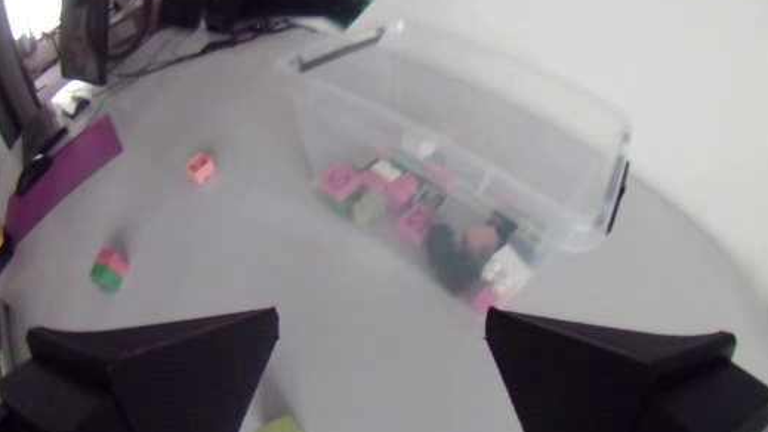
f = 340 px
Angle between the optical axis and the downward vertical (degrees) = 40
